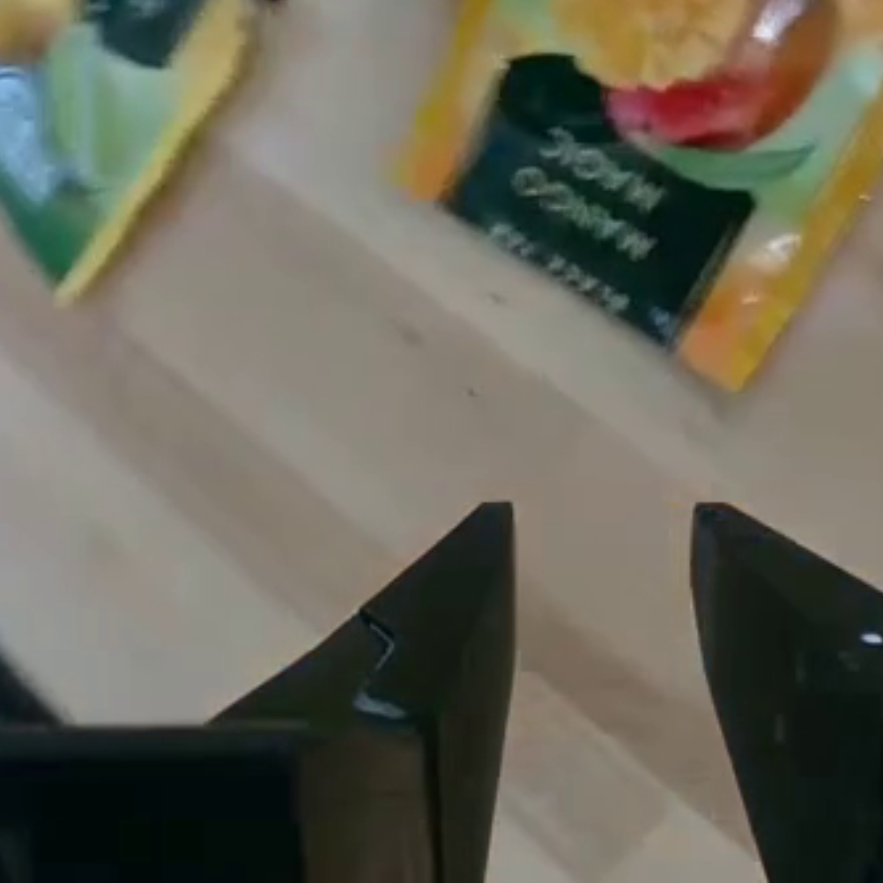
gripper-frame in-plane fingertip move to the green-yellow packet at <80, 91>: 10 centimetres left, then 5 centimetres up
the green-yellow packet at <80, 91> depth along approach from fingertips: 7 centimetres
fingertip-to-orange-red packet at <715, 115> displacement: 1 centimetre right, then 5 centimetres up, then 3 centimetres forward
